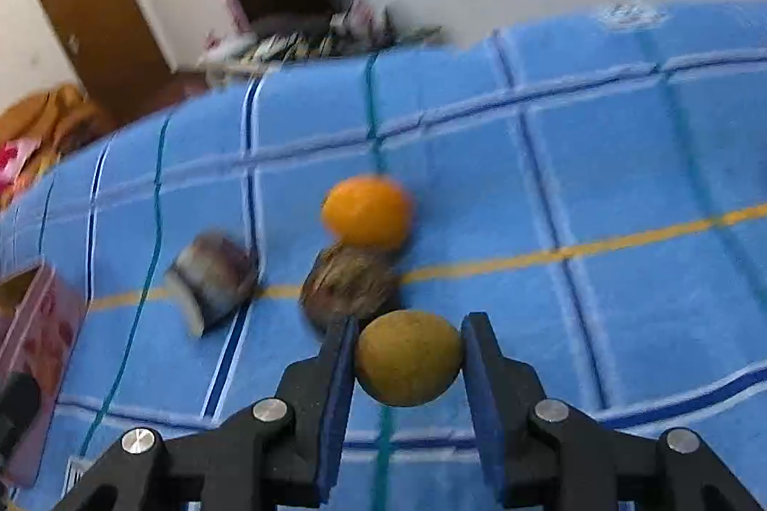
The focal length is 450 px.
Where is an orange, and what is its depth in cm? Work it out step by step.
Pixel: (367, 211)
Opposite edges: (322, 203), (413, 219)
Apparent span = √((413 - 322)² + (219 - 203)²) = 92 px
Physical span ≈ 4.3 cm
Distance = focal length · physical span / apparent span = 450 · 4.3 / 92 = 21.0 cm
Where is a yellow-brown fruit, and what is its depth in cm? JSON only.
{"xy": [409, 359], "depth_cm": 10.6}
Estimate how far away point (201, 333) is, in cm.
20.4
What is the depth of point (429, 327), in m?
0.11
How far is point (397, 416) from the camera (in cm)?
15.0
